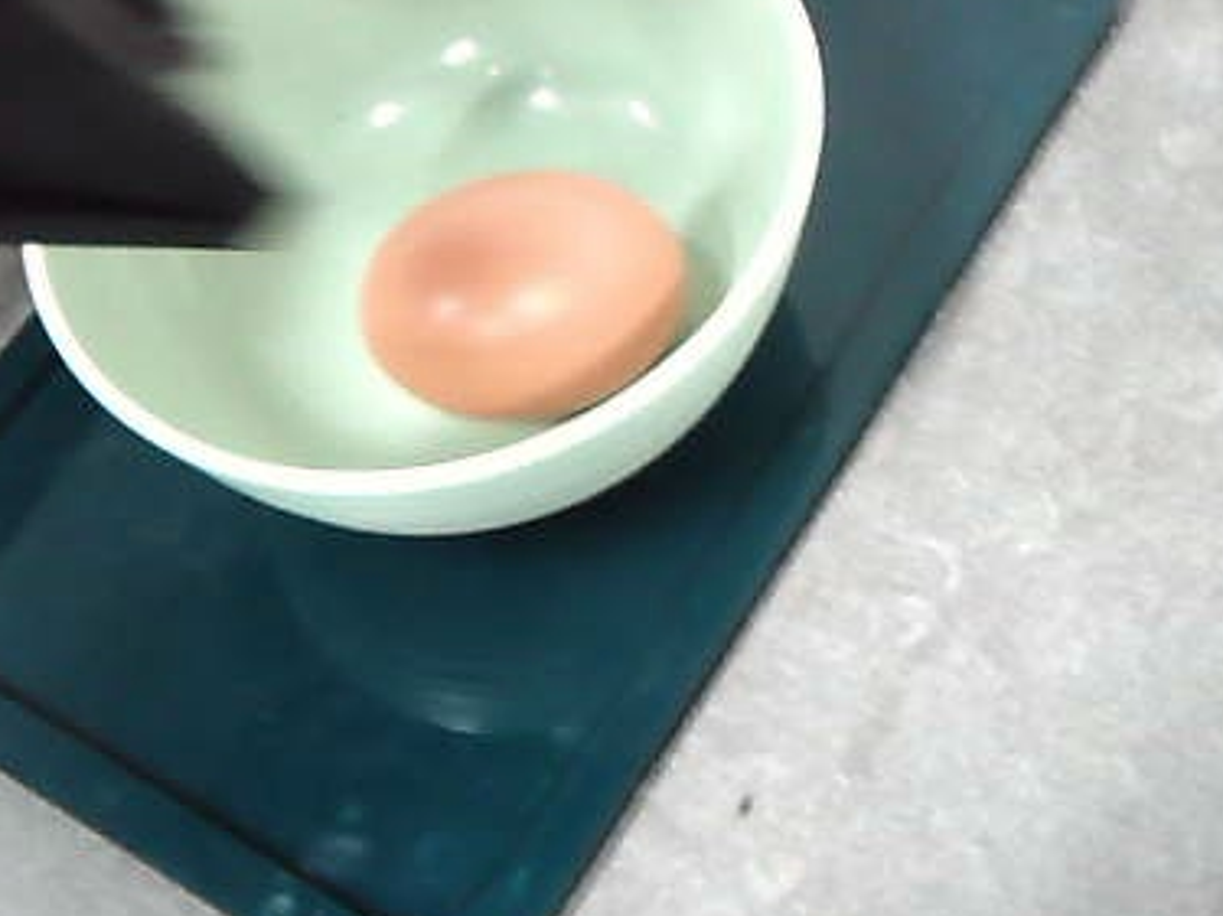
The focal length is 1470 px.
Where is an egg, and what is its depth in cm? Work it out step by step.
Location: (523, 298)
Opposite edges: (363, 293), (683, 293)
Span in pixels = 683 - 363 = 320 px
Actual span ≈ 5.5 cm
Depth = focal length * actual span / span in pixels = 1470 * 5.5 / 320 = 25.3 cm
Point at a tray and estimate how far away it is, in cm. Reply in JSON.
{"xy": [376, 744], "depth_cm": 26.7}
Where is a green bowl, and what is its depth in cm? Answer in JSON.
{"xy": [422, 30], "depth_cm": 28.8}
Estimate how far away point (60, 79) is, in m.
0.181
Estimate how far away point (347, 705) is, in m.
0.271
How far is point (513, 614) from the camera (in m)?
0.274
